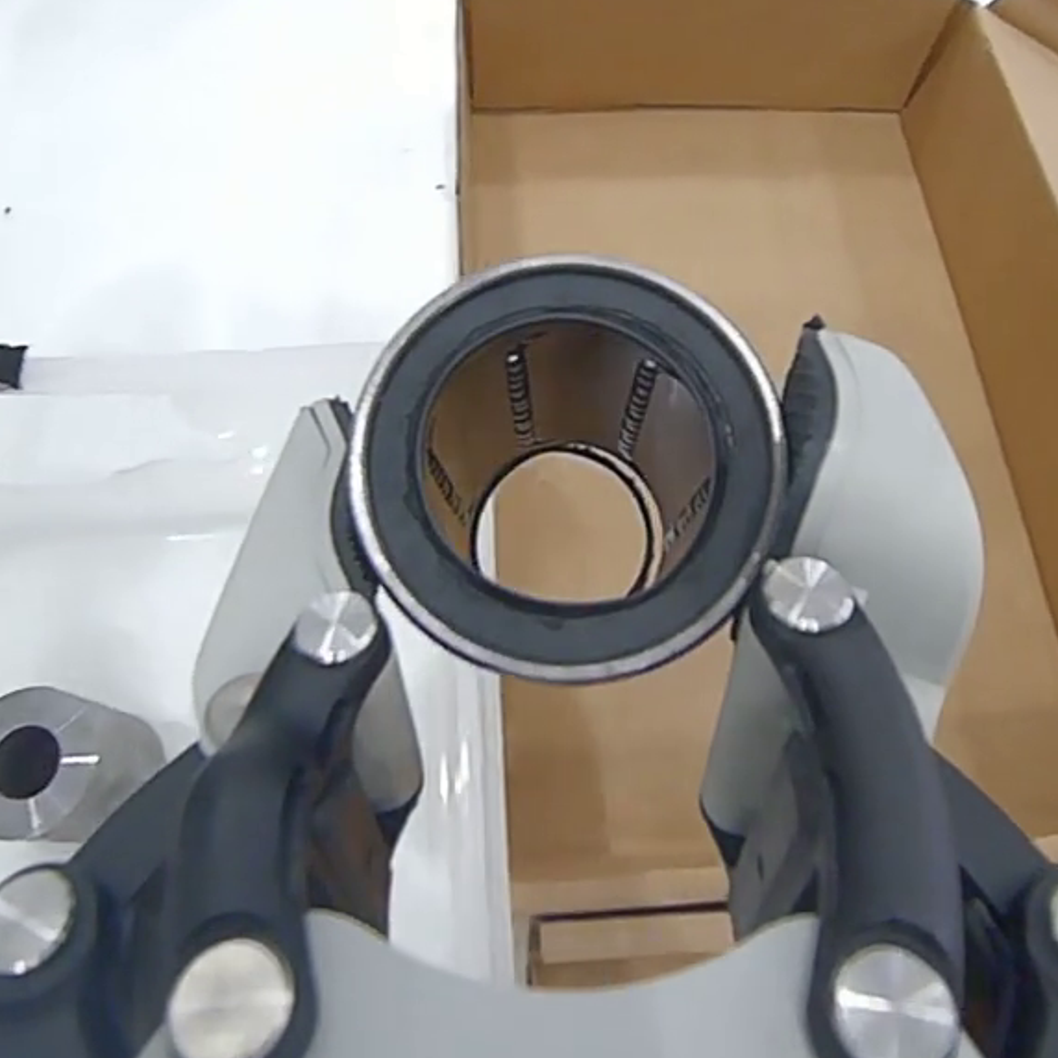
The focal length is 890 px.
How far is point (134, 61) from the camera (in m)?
0.397
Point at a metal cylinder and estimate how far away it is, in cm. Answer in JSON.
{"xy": [45, 761], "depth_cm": 22.9}
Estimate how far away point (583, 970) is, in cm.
21.0
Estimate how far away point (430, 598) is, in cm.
10.2
